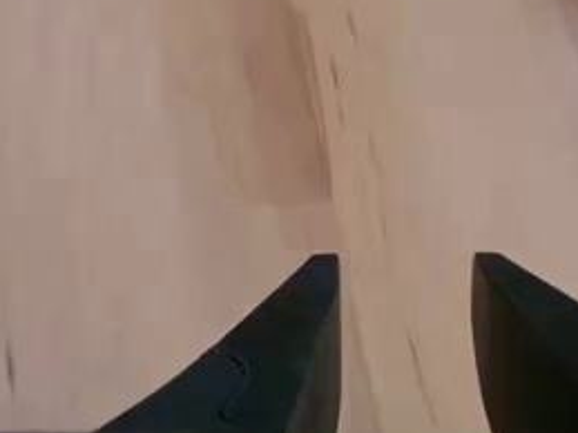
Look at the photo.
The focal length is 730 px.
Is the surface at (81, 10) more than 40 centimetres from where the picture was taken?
No.
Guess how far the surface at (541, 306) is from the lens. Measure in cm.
Around 8.5 centimetres.
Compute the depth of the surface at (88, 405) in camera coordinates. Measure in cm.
Depth: 17.3 centimetres.
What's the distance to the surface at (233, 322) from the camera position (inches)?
7.5 inches or so.
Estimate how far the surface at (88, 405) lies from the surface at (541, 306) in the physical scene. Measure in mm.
Looks like 121 millimetres.
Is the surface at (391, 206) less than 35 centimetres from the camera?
Yes.
